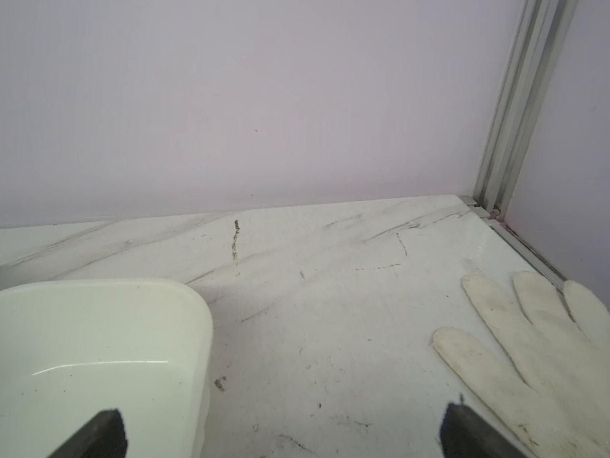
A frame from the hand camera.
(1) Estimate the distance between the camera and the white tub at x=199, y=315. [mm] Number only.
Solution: 187
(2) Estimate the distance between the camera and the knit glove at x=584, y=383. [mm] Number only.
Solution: 227
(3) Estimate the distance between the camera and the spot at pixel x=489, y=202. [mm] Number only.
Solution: 460
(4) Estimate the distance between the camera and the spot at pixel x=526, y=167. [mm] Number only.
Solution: 425
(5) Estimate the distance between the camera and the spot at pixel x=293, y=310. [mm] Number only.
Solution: 277
